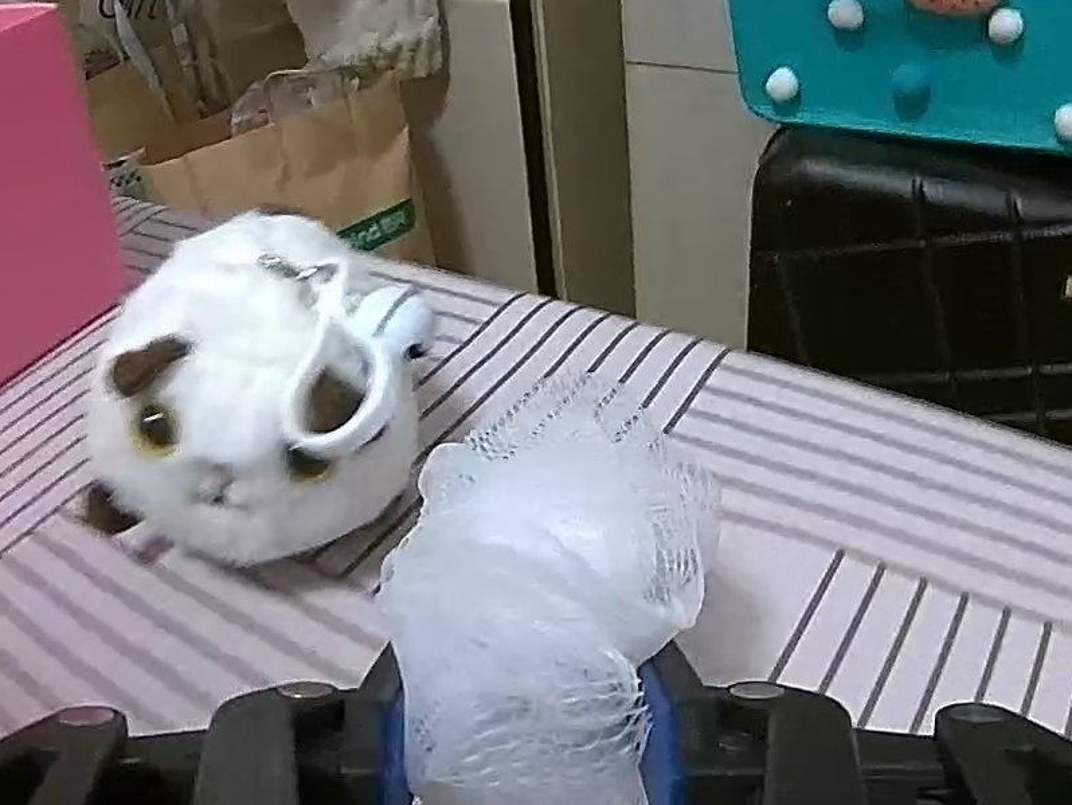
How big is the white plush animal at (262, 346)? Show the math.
Real span ≈ 7.8 cm
Endpoints: (239, 569), (276, 212)
Span in pixels = √((276 − 239)² + (569 − 212)²) = 359 px
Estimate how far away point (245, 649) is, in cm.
20.4
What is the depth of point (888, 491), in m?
0.228
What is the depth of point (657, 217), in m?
1.058
